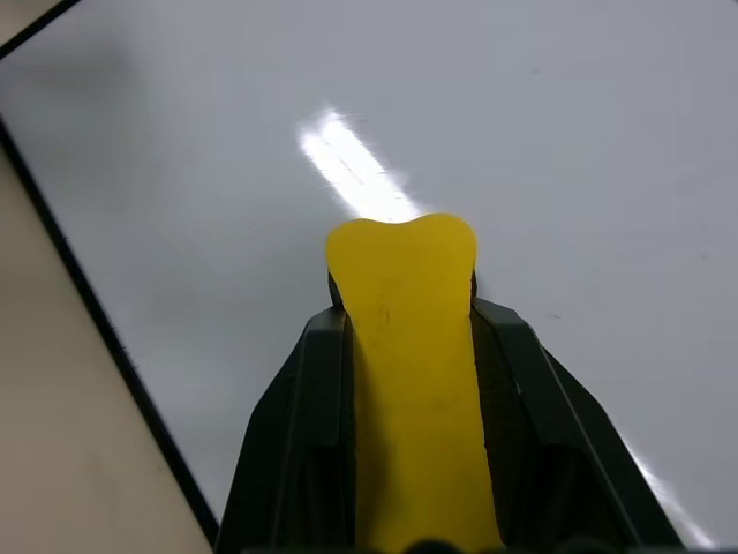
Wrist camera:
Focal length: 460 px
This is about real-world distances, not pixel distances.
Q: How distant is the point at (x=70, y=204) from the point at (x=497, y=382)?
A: roughly 14.4 cm
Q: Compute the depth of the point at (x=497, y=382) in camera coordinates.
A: roughly 7.5 cm
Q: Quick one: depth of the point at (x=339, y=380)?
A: roughly 7.0 cm
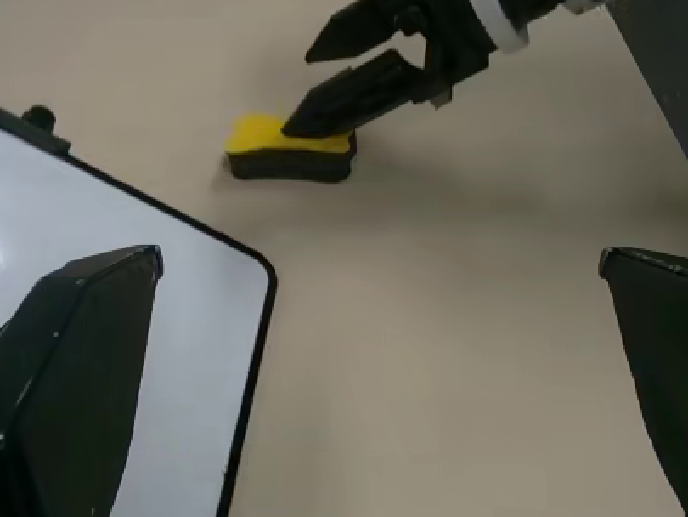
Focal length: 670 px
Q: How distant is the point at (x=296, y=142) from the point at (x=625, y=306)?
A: roughly 26.4 cm
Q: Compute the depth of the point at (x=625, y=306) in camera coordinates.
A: roughly 9.9 cm
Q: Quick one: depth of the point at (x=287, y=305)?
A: roughly 29.3 cm
